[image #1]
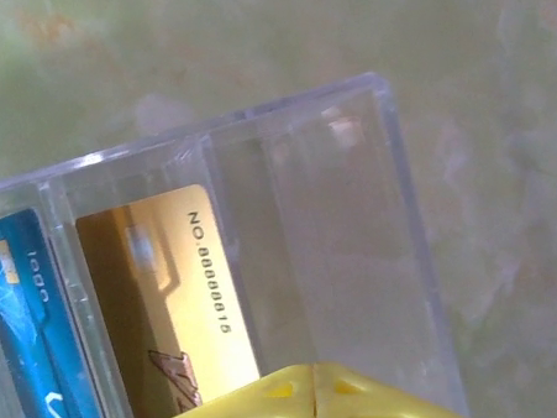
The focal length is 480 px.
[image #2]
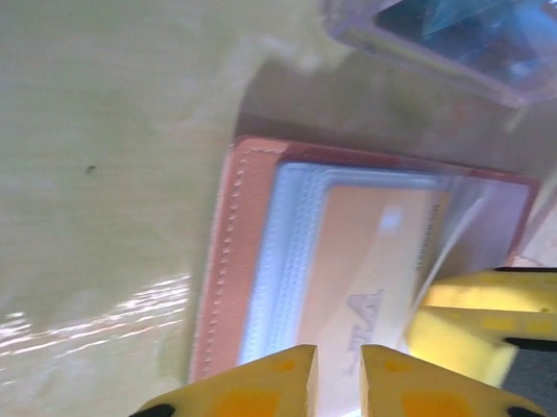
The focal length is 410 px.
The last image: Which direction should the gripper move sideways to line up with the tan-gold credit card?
right

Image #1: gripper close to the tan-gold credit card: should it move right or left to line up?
left

